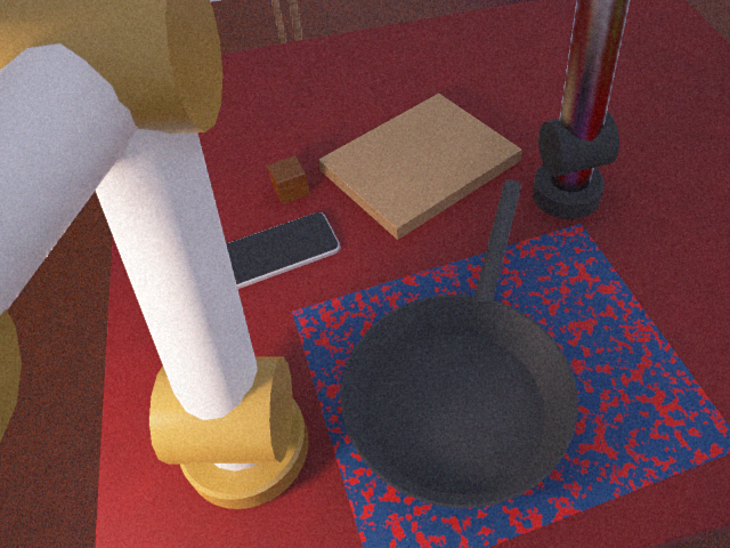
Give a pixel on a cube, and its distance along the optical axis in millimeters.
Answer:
(289,179), 870 millimeters

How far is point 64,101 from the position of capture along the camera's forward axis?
1.135 ft

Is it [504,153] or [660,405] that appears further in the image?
[504,153]

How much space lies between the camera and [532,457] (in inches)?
25.13

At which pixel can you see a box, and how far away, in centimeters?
(419,163), 89.5 centimeters

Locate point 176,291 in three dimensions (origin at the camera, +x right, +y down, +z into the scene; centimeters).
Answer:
(-13.6, 1.3, 46.9)

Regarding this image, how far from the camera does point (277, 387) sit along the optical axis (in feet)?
1.922

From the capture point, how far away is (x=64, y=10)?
35.2cm

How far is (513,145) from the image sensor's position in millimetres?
903

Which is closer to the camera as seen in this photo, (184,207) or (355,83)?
(184,207)

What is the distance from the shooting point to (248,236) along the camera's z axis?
85.5 cm

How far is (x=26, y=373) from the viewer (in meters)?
1.701

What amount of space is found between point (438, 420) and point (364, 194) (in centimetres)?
33.5

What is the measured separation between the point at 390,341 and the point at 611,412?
24.8cm

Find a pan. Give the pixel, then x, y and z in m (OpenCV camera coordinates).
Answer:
(461,393), at (0.105, 0.129, 0.689)

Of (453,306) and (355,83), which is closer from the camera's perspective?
(453,306)

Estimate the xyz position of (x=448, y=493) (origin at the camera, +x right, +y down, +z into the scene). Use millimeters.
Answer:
(82, 215, 623)

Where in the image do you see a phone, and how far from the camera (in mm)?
(282, 249), 836 mm

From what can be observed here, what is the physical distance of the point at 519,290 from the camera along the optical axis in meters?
0.772

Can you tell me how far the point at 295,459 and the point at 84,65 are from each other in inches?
16.31

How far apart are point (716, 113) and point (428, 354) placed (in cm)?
61.2
